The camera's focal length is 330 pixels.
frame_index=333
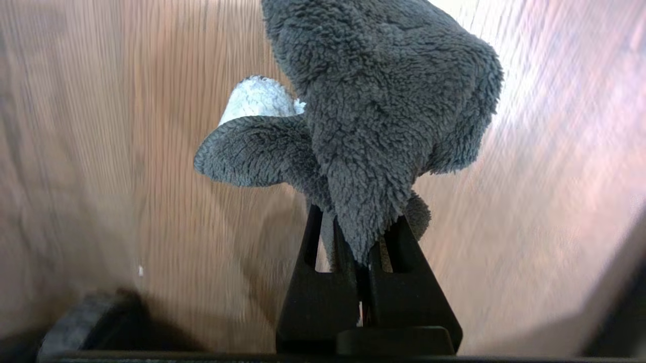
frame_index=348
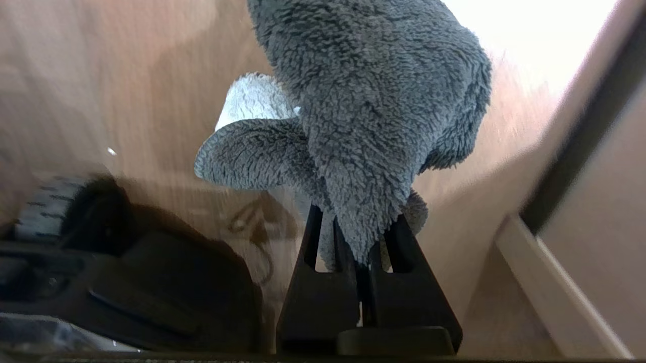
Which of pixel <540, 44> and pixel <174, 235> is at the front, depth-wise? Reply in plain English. Pixel <540, 44>, by the look of it.
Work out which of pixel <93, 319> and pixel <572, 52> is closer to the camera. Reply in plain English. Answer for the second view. Looks like pixel <93, 319>.
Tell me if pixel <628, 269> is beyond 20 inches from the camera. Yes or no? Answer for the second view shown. no
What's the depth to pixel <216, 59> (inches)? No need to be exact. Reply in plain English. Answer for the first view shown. The camera is 14 inches from pixel <216, 59>.
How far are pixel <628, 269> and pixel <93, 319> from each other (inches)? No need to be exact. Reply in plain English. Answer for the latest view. They're about 21 inches apart.
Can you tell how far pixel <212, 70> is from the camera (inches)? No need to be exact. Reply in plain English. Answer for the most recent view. I'd estimate 16 inches.
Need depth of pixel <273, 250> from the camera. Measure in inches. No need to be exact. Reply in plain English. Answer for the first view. Looks like 17 inches.
